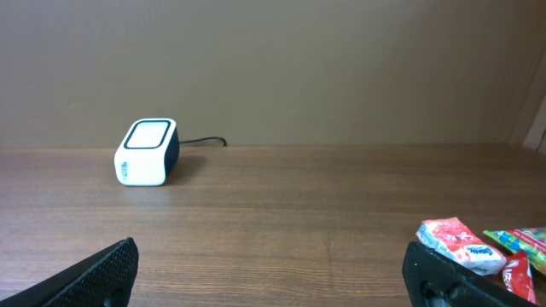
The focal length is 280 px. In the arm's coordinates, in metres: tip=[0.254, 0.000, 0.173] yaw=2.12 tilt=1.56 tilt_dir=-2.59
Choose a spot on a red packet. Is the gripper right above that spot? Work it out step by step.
Red packet: at (516, 271)
Going straight down, the gripper lands: below the picture
Error right in the picture ≈ 0.253 m
Error up in the picture ≈ 0.137 m
Picture right, in the arm's axes = (cos(yaw), sin(yaw)) = (cos(2.12), sin(2.12)) = (-0.522, 0.853)
Picture up, in the arm's axes = (-sin(yaw), cos(yaw)) = (-0.853, -0.522)
Move = error right * picture right + error up * picture up = 0.253 * (-0.522, 0.853) + 0.137 * (-0.853, -0.522) = (-0.249, 0.144) m
Goal = tip + move = (0.254, 0.000) + (-0.249, 0.144) = (0.005, 0.144) m
Distance to move = sqrt((-0.249)^2 + 0.144^2) = 0.288 m
Lined up (within 0.02 m)? 0.288 >= 0.02, so no
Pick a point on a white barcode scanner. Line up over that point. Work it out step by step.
White barcode scanner: at (148, 149)
Going straight down, the gripper lands: below the picture
Error right in the picture ≈ -0.218 m
Error up in the picture ≈ 0.367 m
Picture right, in the arm's axes = (cos(yaw), sin(yaw)) = (cos(2.12), sin(2.12)) = (-0.522, 0.853)
Picture up, in the arm's axes = (-sin(yaw), cos(yaw)) = (-0.853, -0.522)
Move = error right * picture right + error up * picture up = -0.218 * (-0.522, 0.853) + 0.367 * (-0.853, -0.522) = (-0.199, -0.378) m
Goal = tip + move = (0.254, 0.000) + (-0.199, -0.378) = (0.055, -0.378) m
Distance to move = sqrt((-0.199)^2 + (-0.378)^2) = 0.427 m
Already lined up (within 0.02 m)? 0.427 >= 0.02, so no
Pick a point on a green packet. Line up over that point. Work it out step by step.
Green packet: at (525, 240)
Going straight down, the gripper lands: below the picture
Error right in the picture ≈ 0.289 m
Error up in the picture ≈ 0.173 m
Picture right, in the arm's axes = (cos(yaw), sin(yaw)) = (cos(2.12), sin(2.12)) = (-0.522, 0.853)
Picture up, in the arm's axes = (-sin(yaw), cos(yaw)) = (-0.853, -0.522)
Move = error right * picture right + error up * picture up = 0.289 * (-0.522, 0.853) + 0.173 * (-0.853, -0.522) = (-0.298, 0.156) m
Goal = tip + move = (0.254, 0.000) + (-0.298, 0.156) = (-0.044, 0.156) m
Distance to move = sqrt((-0.298)^2 + 0.156^2) = 0.336 m
Already lined up (within 0.02 m)? 0.336 >= 0.02, so no
